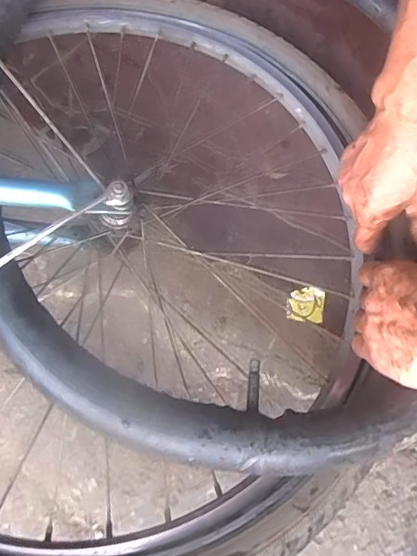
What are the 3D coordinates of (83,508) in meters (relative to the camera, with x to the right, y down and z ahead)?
(-0.111, 0.195, 0.502)

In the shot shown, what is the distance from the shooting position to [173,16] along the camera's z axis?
0.449 meters

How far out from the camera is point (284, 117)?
1.551 feet

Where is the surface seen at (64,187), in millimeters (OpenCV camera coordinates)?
(-108, -72, 354)

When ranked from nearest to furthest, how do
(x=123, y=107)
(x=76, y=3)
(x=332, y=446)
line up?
(x=332, y=446), (x=76, y=3), (x=123, y=107)

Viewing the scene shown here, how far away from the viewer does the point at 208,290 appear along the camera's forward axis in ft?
1.537

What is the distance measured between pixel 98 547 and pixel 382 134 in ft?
1.118

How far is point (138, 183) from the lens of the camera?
1.637 ft

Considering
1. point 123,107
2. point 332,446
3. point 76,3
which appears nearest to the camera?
point 332,446

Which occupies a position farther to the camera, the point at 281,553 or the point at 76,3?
the point at 76,3

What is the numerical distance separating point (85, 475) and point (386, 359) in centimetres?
29.9

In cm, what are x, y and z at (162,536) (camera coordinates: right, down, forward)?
(-2.7, 15.6, 35.8)

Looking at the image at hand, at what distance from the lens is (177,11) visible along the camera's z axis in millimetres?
449

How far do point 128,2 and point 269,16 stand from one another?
0.175 meters

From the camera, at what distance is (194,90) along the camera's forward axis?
1.614 feet

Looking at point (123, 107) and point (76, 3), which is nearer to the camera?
point (76, 3)

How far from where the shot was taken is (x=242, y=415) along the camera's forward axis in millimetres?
340

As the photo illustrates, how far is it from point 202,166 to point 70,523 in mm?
354

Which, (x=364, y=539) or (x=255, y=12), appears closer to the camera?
(x=364, y=539)

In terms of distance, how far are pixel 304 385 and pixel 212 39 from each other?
1.159 feet

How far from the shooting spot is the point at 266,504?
363 mm

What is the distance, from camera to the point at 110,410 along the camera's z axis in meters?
0.323

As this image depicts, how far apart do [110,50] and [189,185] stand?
200mm
